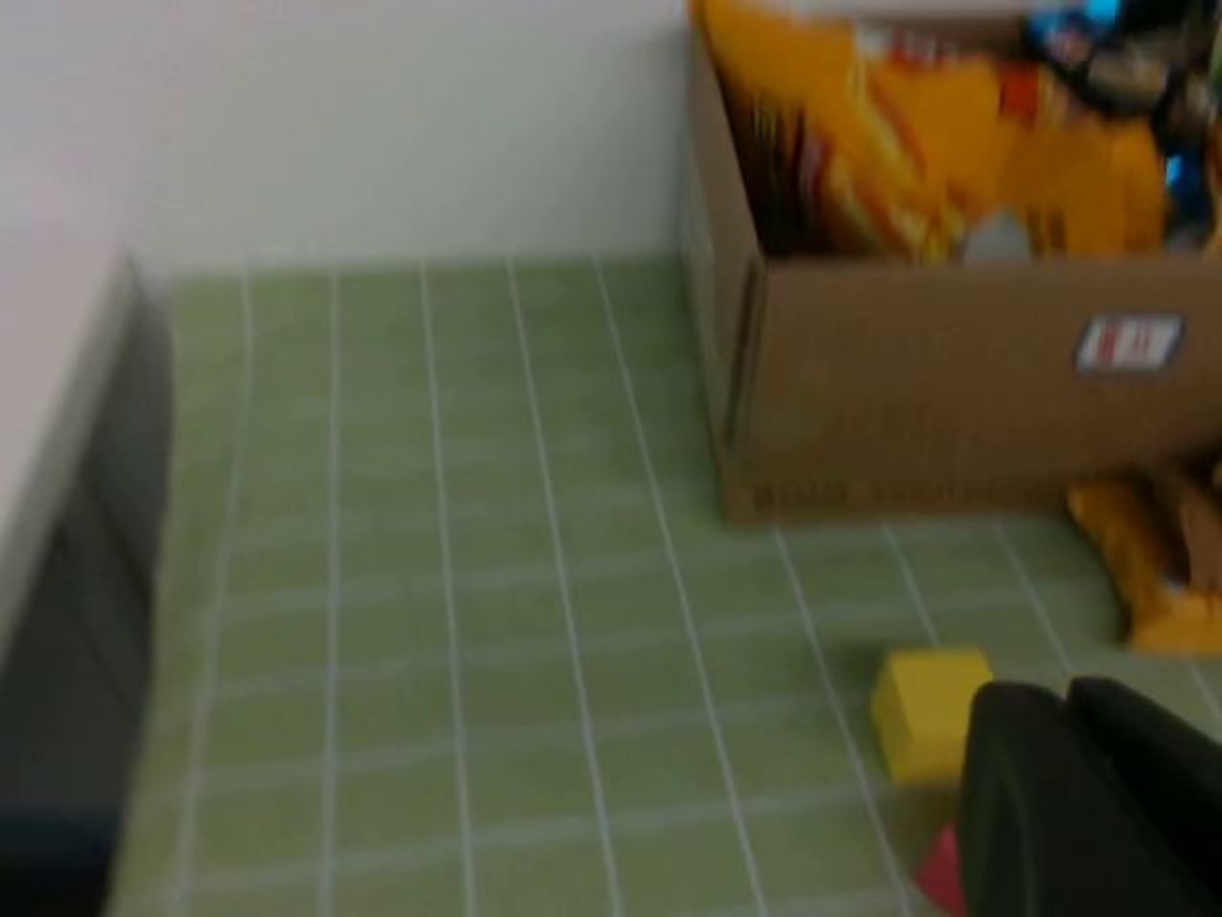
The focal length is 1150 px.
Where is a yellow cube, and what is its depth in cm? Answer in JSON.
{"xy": [932, 713], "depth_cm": 41.1}
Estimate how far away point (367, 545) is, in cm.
51.2
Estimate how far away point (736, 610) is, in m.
0.489
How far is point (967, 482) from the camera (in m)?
0.499
